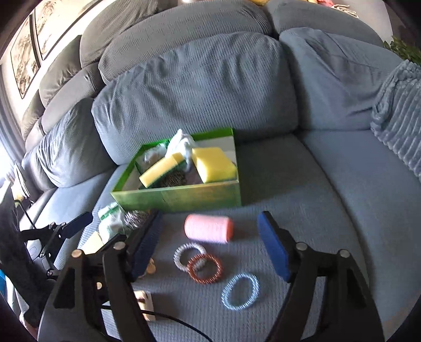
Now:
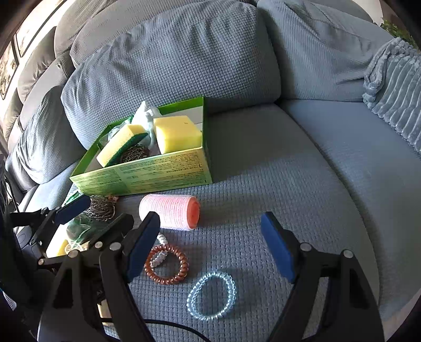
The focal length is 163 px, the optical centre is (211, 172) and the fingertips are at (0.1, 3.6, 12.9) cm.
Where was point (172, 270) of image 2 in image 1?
[210, 272]
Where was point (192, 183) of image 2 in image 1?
[225, 206]
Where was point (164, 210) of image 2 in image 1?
[204, 227]
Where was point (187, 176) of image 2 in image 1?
[222, 200]
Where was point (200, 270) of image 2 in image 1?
[232, 272]
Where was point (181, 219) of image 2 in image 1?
[218, 234]
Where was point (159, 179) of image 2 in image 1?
[199, 202]
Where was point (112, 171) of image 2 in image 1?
[157, 193]
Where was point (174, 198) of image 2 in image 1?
[212, 218]
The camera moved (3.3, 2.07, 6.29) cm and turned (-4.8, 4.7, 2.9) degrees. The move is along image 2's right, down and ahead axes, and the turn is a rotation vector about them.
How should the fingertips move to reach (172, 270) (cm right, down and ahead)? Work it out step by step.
Match in image 1: (210, 272)
Lens distortion: too large to triangulate
Estimated depth ~ 16.2 cm
Right of the camera ~ -4.6 cm
Down from the camera ~ 11.5 cm
Offset = (right, down, depth) - fingertips = (-4.6, 11.5, 16.2) - (0.1, 3.6, 12.9) = (-4.7, 7.9, 3.3) cm
Between the fingers? no
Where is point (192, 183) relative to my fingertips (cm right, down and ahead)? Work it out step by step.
Match in image 1: (225, 206)
Lens distortion: small
Corrected for the turn = (225, 206) rotated by (4.8, -4.7, -2.9) degrees = (213, 191)
Shift in x = 213 - 192 = 21 px
Pixels from centre = 213 - 211 = 2 px
Depth = (focal length * move right - pixels from centre * move ahead) / shift = (163 * 3.3 - 2 * 6.29) / 21 = (537.9 - 12.58) / 21 = 525.32 / 21 = 25.0 cm
Right of the camera ~ -3.1 cm
Down from the camera ~ 1.7 cm
Offset = (right, down, depth) - fingertips = (-3.1, 1.7, 25.0) - (0.1, 3.6, 12.9) = (-3.2, -1.9, 12.1) cm
Between the fingers? no
